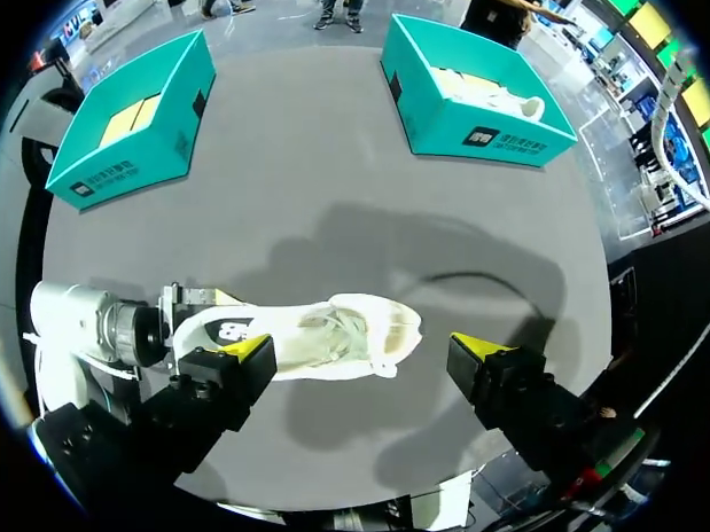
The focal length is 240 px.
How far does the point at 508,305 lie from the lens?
0.36 m

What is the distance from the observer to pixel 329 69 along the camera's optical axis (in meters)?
0.40

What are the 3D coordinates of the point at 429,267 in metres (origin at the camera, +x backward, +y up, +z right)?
(-0.352, -0.003, 0.111)

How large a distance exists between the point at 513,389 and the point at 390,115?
1.521ft

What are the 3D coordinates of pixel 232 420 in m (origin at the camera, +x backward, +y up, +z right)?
(-0.066, -0.056, -0.044)

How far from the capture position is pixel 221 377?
65mm

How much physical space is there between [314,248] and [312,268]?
29 mm

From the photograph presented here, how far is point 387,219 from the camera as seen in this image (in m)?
0.36

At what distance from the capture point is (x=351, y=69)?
1.323 feet

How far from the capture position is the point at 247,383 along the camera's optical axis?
8.1cm

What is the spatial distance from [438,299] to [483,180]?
24.6 centimetres

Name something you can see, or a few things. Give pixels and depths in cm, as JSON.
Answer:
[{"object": "shoe", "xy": [335, 333], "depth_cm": 25.1}]

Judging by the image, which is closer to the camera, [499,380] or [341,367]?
[499,380]

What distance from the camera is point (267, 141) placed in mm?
353

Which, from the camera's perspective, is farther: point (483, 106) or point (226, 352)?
point (483, 106)

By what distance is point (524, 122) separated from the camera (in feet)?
0.89

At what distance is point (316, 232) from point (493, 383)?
30.5cm

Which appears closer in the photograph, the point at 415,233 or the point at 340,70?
the point at 415,233
